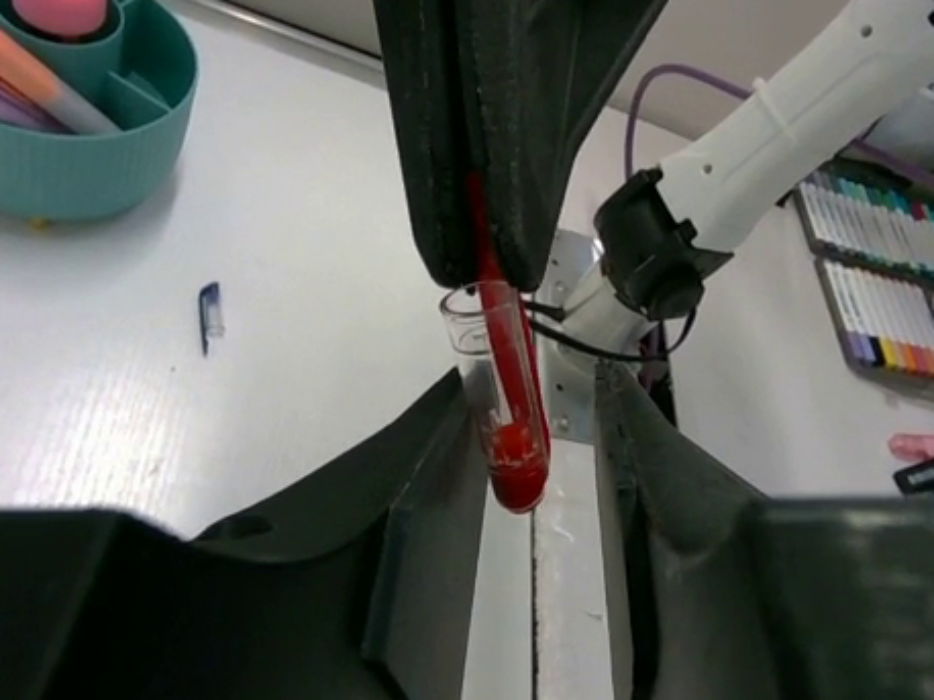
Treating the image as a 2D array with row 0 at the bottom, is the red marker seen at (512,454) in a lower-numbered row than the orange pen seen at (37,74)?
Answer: Yes
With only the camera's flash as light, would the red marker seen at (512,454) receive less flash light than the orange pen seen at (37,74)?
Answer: No
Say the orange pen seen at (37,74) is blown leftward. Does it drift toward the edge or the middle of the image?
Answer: The edge
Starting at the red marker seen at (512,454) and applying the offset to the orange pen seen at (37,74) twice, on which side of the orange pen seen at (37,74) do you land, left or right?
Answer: Left
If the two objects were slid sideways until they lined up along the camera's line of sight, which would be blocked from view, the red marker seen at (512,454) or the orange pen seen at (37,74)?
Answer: The orange pen
